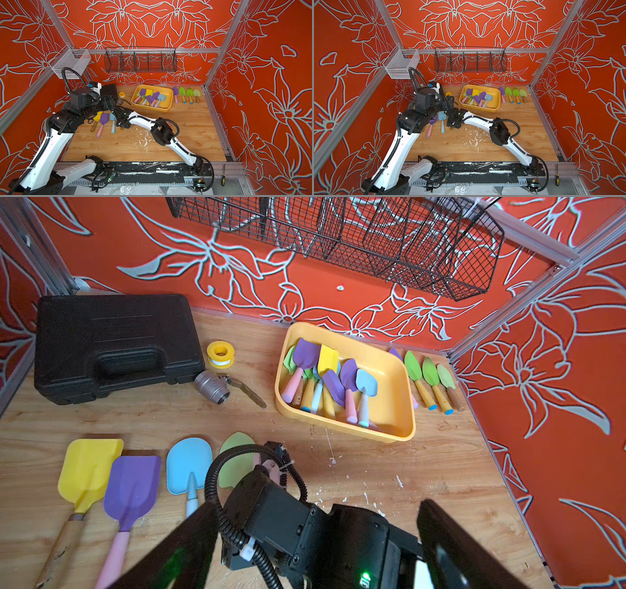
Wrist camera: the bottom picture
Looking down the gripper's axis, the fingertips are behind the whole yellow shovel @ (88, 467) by 0.188 meters.
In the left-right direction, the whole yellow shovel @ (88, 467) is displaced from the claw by 0.355 meters left.
